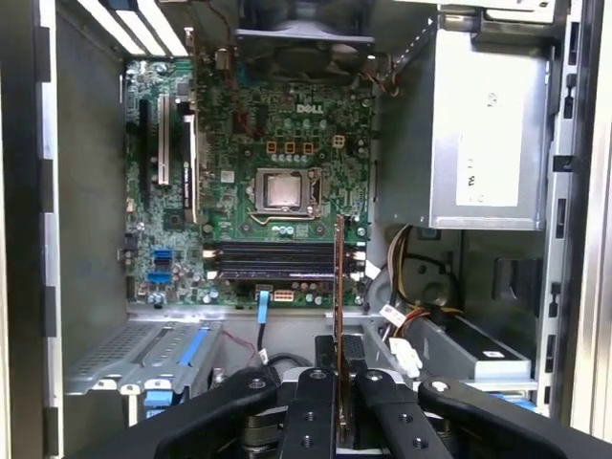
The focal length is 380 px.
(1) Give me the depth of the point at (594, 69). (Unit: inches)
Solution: 9.3 in
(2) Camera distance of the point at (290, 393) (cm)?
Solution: 11.4 cm
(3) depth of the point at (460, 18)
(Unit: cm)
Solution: 24.0 cm
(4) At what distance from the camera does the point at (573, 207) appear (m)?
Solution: 0.246 m
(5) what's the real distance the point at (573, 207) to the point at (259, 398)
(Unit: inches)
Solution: 9.6 in
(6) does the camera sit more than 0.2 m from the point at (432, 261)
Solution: yep
